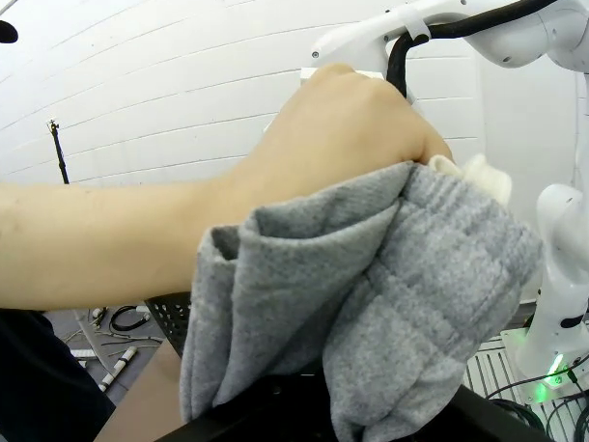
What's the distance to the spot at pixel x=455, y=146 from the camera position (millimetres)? 1582mm
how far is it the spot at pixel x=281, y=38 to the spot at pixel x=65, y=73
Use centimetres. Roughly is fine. 144cm
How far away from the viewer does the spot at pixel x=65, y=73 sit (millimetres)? 1766mm
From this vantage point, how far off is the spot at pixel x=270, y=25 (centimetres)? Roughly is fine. 151cm
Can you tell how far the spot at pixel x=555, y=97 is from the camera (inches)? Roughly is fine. 52in
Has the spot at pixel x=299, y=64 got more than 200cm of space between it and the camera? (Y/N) N
